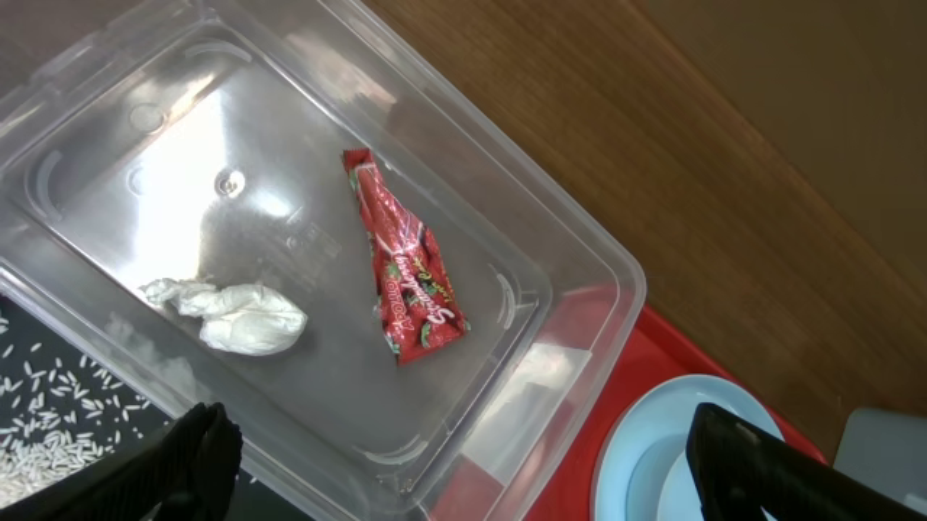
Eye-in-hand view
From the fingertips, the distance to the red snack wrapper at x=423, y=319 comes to 0.202 meters.
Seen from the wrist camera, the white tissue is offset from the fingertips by 0.111 meters left.
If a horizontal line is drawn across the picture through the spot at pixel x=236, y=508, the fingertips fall above it.
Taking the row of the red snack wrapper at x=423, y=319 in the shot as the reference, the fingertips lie below it.
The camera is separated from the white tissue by 0.246 meters.
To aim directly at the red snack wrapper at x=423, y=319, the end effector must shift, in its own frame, down.
